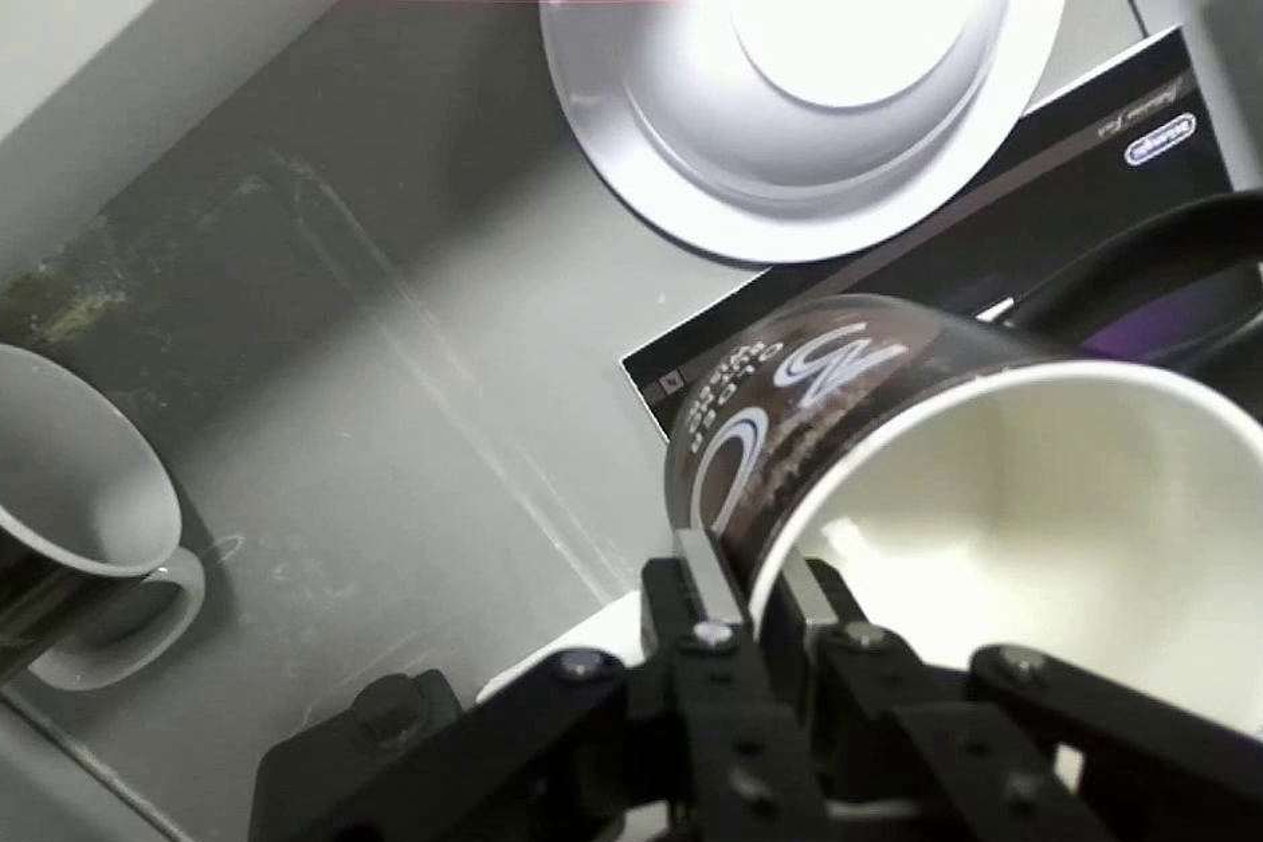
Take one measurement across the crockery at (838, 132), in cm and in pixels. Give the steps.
Actual span: about 14.4 cm
Opposite edges: (573, 132), (1008, 132)
Apparent span = 1008 - 573 = 435 px
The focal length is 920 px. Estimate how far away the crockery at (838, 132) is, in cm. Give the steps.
Distance = focal length * actual span / apparent span = 920 * 14.4 / 435 = 30.5 cm
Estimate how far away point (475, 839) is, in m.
0.095
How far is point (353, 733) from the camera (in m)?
0.350
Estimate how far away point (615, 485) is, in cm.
34.9
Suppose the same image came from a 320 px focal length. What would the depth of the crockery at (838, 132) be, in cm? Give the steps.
Distance = focal length * actual span / apparent span = 320 * 14.4 / 435 = 10.6 cm
